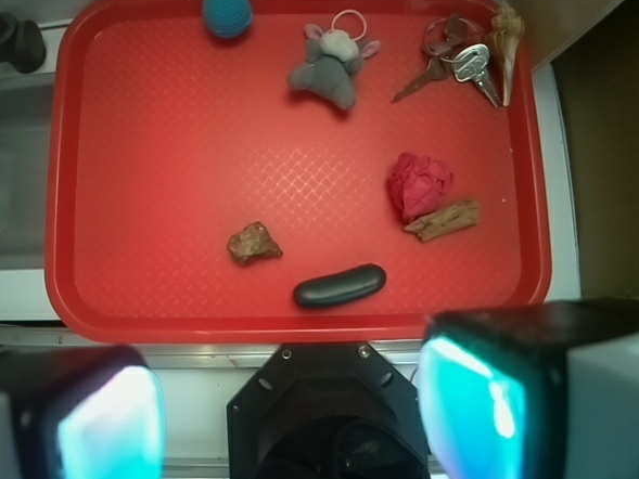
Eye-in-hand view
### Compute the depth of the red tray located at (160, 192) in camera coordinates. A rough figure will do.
Approximately 287 mm.

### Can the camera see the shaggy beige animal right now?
No.

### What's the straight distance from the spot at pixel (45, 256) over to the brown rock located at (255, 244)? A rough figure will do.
Approximately 170 mm.

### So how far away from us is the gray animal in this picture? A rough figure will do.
Approximately 280 mm.

